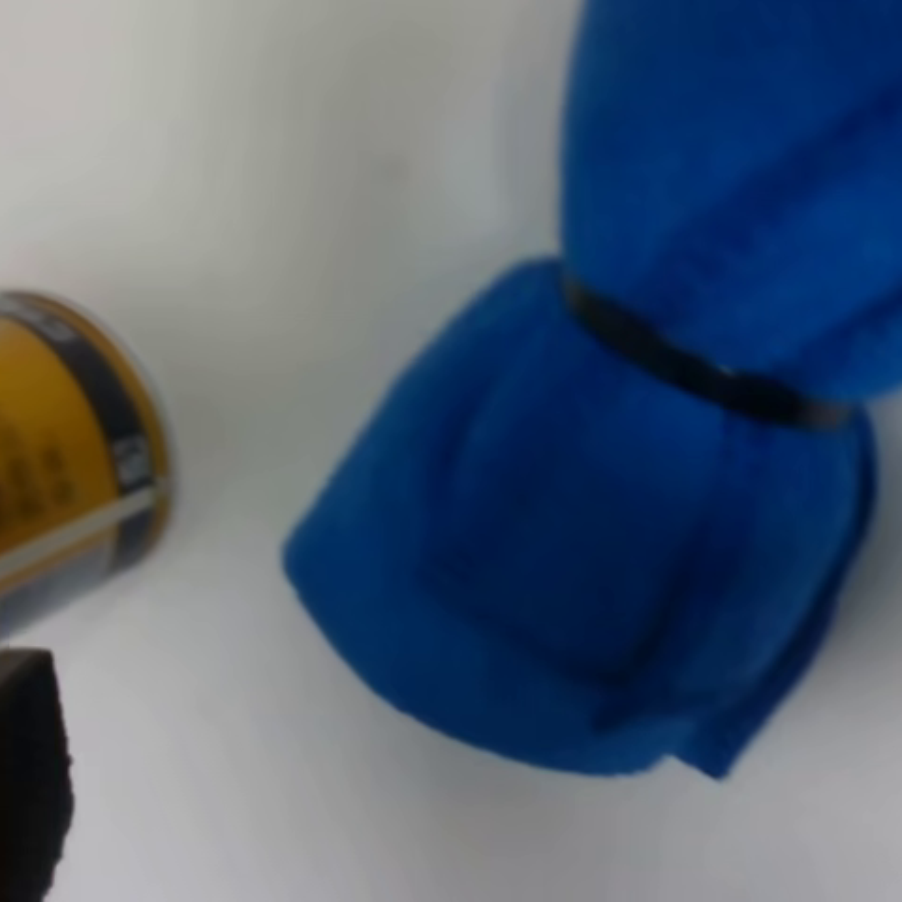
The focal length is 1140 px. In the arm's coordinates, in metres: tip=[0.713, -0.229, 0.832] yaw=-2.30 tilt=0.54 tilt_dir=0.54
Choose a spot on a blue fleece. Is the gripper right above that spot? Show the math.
Blue fleece: at (579, 564)
Where the gripper would land: (645, 618)
Offset right in the picture ~ -0.009 m
Offset up in the picture ~ 0.007 m
Picture right, in the arm's axes = (cos(yaw), sin(yaw)) = (cos(-2.30), sin(-2.30)) = (-0.666, -0.746)
Picture up, in the arm's axes = (-sin(yaw), cos(yaw)) = (0.746, -0.666)
Move = offset right * picture right + offset up * picture up = -0.009 * (-0.666, -0.746) + 0.007 * (0.746, -0.666) = (0.011, 0.002) m
New position = tip + move = (0.713, -0.229) + (0.011, 0.002) = (0.724, -0.227) m
Distance to move = sqrt(0.011**2 + 0.002**2) = 0.011 m
Lined up (within 0.02 m)? 0.011 < 0.02, so yes
